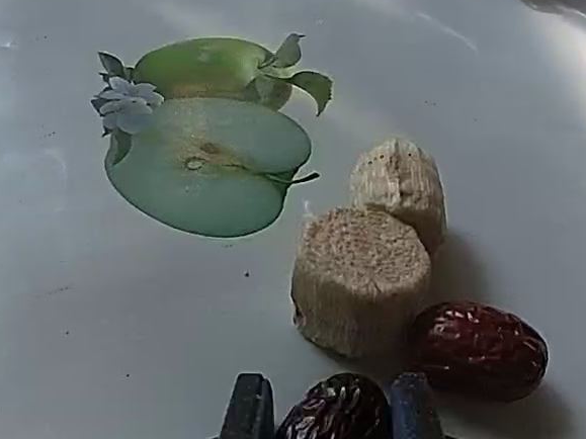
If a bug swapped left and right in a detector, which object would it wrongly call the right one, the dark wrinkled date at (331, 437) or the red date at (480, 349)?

The dark wrinkled date.

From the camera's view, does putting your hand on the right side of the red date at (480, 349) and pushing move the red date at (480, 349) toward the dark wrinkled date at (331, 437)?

Yes.

